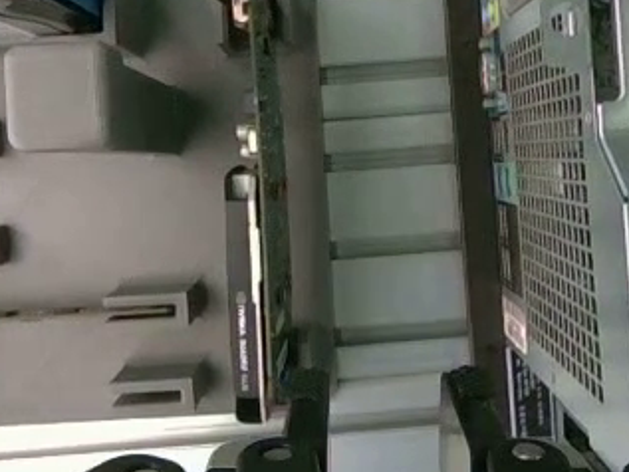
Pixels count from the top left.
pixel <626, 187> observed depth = 18 centimetres
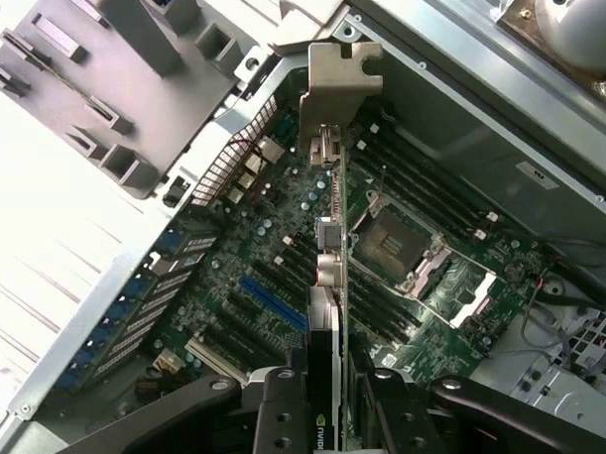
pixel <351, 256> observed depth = 39 centimetres
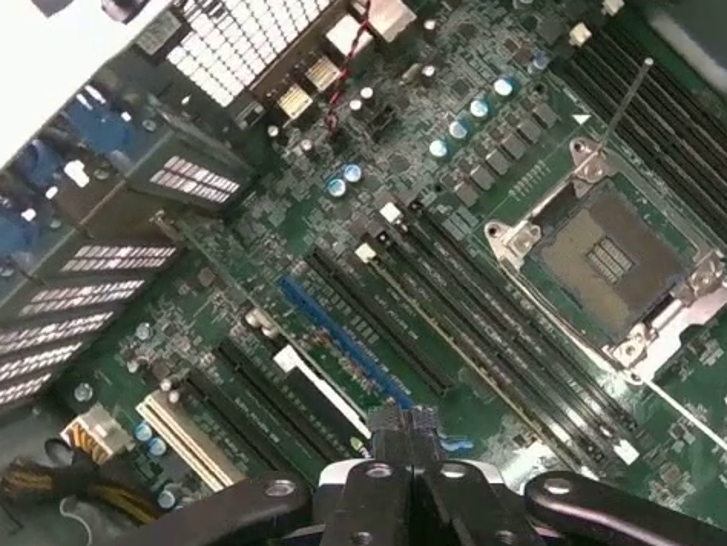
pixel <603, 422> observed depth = 27 centimetres
